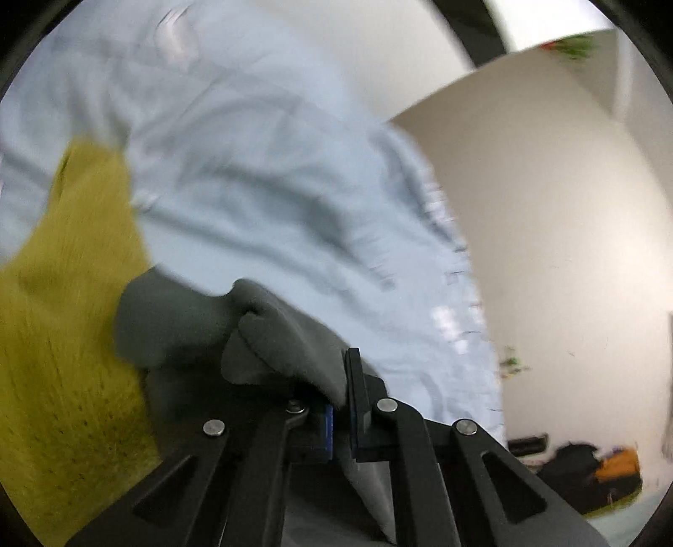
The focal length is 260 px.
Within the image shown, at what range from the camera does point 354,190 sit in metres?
0.30

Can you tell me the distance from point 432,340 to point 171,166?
1.452ft

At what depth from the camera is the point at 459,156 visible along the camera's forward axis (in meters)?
1.88

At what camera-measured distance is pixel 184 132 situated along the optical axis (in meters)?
0.18

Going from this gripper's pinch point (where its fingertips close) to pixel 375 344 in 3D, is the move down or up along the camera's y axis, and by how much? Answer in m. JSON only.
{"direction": "down", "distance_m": 0.044}

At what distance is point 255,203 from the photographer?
269 mm

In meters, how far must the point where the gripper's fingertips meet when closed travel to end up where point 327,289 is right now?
0.21

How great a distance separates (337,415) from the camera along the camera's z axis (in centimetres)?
8.4

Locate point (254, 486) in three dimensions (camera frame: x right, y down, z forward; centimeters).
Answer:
(-1.8, 4.5, 4.5)

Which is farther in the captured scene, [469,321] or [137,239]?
[469,321]

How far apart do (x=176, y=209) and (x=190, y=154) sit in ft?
0.18

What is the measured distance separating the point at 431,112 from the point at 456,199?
3.243 feet

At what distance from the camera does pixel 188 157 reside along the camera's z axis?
0.20 m

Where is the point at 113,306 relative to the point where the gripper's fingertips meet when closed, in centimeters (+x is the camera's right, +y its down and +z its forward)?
(-15.9, -2.3, 0.6)

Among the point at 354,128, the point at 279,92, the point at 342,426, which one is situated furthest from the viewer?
the point at 354,128

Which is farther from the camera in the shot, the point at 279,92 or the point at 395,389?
the point at 395,389

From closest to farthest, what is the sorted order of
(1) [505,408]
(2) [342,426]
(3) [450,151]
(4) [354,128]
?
1. (2) [342,426]
2. (4) [354,128]
3. (1) [505,408]
4. (3) [450,151]

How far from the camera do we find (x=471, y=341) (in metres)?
0.72

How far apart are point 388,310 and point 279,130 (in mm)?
293

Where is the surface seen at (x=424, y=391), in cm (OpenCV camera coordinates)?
(13.2, 15.1, 35.0)

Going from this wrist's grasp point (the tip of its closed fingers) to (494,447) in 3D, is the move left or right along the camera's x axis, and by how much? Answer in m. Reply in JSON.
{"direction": "right", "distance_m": 0.045}

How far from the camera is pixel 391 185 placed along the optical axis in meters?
0.57

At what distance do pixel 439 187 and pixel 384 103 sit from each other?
123.2cm

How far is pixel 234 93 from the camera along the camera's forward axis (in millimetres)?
178

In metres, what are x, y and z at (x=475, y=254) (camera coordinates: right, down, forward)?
(1.110, -0.276, 1.836)

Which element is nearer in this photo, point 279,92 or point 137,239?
point 137,239

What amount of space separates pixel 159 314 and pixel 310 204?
0.22m
